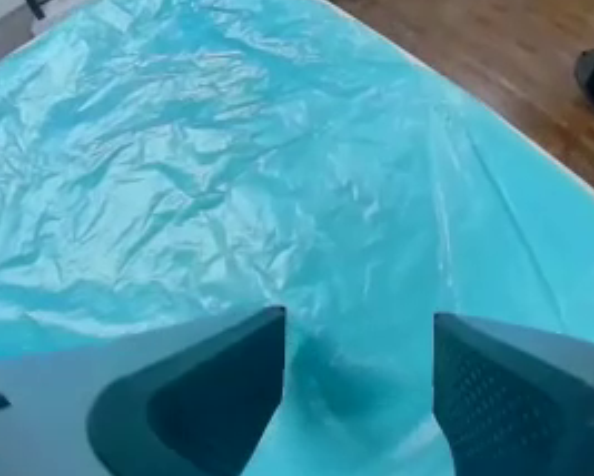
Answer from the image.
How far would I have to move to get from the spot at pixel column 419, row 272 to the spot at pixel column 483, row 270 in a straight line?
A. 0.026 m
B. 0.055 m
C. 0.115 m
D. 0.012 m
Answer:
A
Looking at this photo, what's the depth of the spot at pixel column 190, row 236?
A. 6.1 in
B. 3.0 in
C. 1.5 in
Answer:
A
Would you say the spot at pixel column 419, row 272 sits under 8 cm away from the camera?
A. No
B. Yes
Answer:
A
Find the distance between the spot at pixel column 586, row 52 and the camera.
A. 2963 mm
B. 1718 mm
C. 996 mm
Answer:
C
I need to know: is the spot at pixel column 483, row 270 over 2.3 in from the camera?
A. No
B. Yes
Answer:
B
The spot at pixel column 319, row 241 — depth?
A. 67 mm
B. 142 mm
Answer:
B
